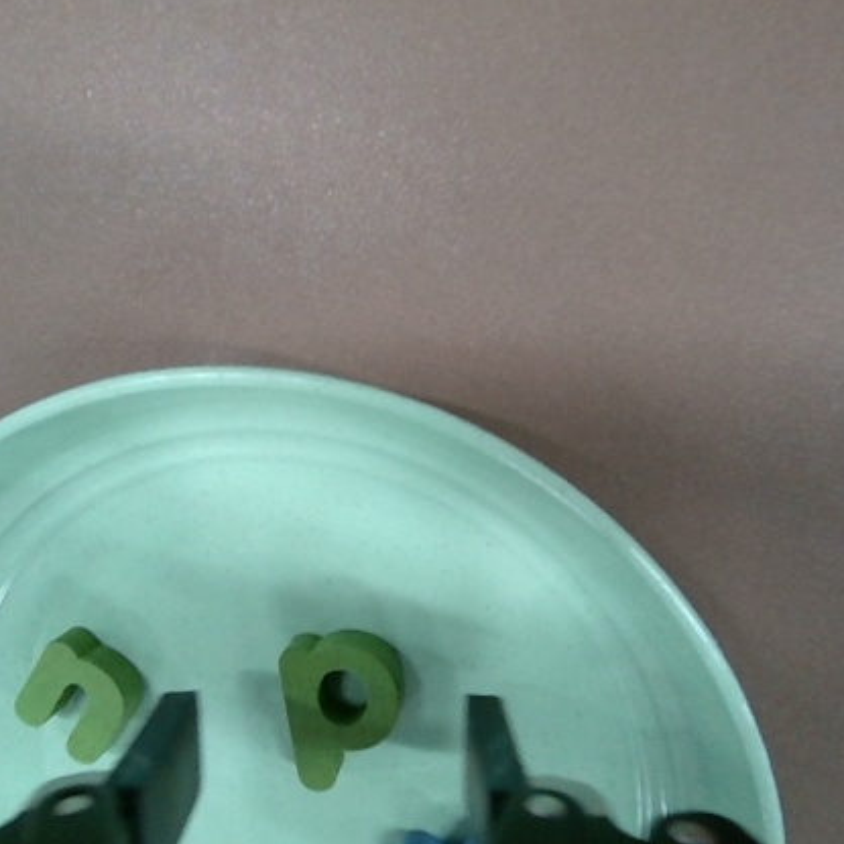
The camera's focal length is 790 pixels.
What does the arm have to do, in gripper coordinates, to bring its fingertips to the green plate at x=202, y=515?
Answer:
Left 0.027m, up 0.051m, forward 0.007m
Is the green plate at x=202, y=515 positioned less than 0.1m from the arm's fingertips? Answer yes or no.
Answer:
Yes
